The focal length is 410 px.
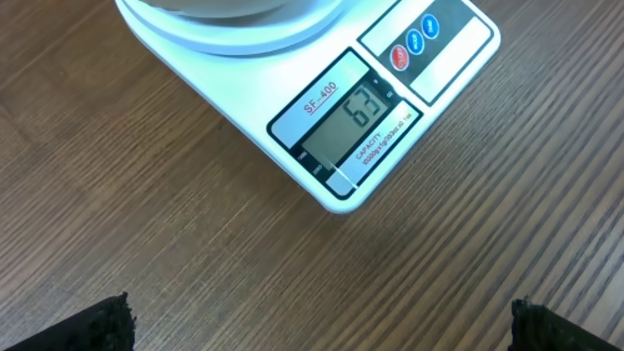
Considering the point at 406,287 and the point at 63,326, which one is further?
the point at 406,287

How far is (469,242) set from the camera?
216 millimetres

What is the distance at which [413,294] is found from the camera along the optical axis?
8.17 inches

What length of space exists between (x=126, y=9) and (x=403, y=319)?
8.70 inches

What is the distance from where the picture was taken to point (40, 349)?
0.227ft

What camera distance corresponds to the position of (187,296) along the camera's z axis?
0.20 metres

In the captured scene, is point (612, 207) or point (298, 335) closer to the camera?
point (298, 335)

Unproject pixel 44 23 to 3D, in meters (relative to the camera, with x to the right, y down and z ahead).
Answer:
(-0.159, -0.091, 0.247)

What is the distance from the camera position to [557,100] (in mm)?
243

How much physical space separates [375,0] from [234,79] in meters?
0.09

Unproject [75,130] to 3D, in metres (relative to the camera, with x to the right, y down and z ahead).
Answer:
(-0.130, -0.025, 0.228)

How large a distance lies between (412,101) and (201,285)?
14.7 cm

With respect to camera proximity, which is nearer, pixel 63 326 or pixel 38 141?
pixel 63 326

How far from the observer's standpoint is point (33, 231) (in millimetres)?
212

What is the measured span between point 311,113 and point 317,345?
11.7cm

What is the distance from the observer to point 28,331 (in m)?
0.20

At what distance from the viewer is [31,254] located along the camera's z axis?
0.21m

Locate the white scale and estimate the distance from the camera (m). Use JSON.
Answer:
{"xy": [360, 121], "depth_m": 0.214}
